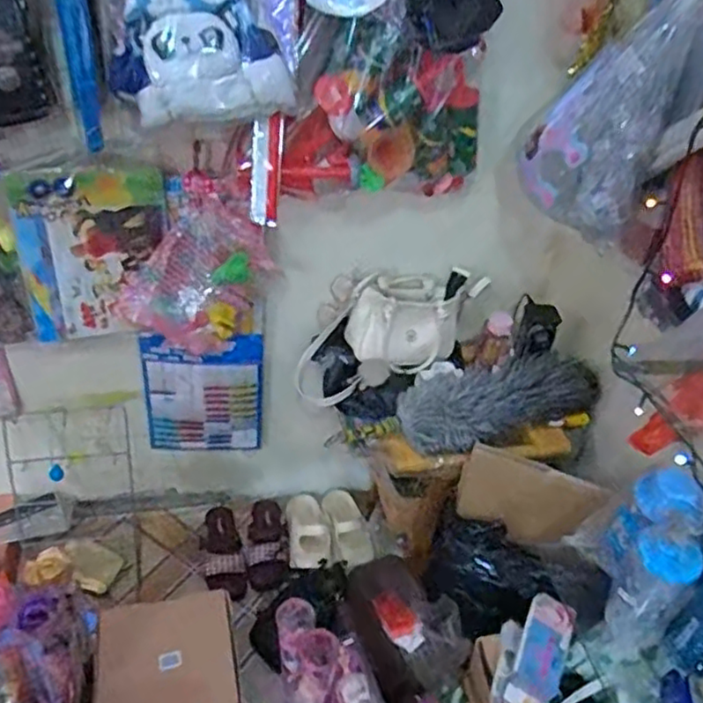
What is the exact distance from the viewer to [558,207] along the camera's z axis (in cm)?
101.7

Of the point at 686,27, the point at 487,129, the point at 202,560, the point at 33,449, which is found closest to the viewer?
the point at 686,27

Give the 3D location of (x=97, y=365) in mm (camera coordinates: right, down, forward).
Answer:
(-528, 28, 1384)

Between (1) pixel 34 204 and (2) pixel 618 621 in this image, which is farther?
(1) pixel 34 204

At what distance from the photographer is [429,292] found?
138.0 centimetres

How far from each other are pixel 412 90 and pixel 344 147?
130mm

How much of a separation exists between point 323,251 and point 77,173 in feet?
1.47

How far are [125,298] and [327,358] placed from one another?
401 millimetres

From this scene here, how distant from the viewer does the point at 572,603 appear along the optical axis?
1.13 m

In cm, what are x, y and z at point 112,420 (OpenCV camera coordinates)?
(-50.3, 14.5, 140.0)

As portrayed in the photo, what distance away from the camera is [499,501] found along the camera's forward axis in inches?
47.21

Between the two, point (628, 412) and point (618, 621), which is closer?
point (618, 621)

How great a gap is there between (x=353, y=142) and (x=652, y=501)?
0.65 meters

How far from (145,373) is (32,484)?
0.35 meters

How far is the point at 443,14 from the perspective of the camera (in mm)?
919

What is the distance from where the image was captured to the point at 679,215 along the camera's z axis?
0.88 meters

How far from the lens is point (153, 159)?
1093 mm

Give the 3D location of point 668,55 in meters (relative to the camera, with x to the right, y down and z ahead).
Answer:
(0.422, -0.395, 0.887)

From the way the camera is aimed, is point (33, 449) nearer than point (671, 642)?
No

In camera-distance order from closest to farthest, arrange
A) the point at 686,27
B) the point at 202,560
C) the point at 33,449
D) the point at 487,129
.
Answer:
the point at 686,27
the point at 487,129
the point at 33,449
the point at 202,560

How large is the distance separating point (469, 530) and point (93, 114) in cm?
93.7

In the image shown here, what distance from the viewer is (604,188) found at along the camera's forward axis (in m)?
0.96

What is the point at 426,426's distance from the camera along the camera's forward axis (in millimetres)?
1199
